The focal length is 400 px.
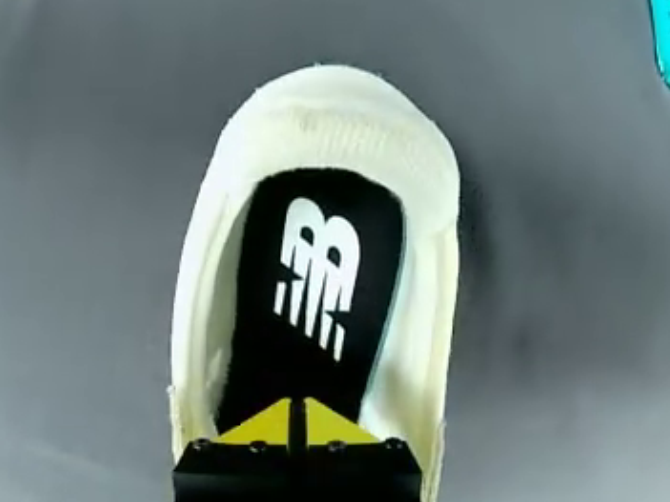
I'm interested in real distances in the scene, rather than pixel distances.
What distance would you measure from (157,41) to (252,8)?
4.7 cm

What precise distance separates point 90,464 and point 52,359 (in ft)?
0.255

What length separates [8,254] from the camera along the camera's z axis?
167 millimetres

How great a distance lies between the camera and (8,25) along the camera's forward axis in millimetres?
142

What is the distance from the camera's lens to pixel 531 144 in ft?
0.588

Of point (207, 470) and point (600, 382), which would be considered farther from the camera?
point (600, 382)

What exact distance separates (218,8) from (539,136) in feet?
0.548

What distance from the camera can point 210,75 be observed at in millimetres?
162

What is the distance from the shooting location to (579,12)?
0.168 m

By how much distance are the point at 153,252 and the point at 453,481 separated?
0.220 m

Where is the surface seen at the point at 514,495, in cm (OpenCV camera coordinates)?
(13.0, 17.0, 22.4)

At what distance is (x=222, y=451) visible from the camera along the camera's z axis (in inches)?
2.89

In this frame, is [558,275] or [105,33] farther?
[558,275]

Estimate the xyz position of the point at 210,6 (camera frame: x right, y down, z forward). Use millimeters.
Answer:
(-55, -114, 155)

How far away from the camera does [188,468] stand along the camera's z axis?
0.066 metres

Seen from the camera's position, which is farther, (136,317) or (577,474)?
(577,474)

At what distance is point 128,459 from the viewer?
0.196 meters

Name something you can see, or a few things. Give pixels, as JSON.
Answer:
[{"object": "black logo-printed insole", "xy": [319, 271]}]
